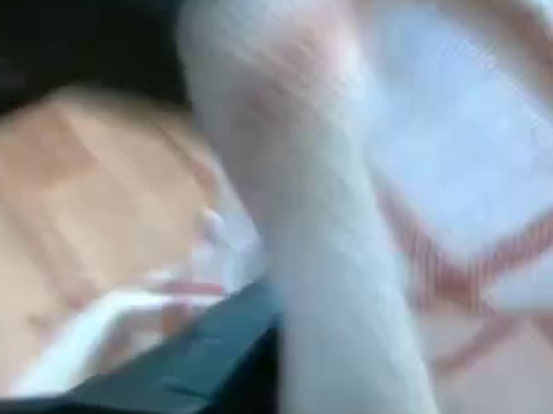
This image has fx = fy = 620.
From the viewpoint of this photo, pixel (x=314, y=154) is 6.2 cm away.
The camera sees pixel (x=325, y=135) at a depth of 6.1 cm.
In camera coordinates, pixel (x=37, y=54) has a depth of 6.9 cm.
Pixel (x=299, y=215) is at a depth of 6.6 cm.
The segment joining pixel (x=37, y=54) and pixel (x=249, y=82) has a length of 2.5 cm.
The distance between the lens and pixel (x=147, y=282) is 34.6 cm.
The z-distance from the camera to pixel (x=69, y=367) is 29.8 cm.
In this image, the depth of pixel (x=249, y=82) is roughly 5.7 cm.
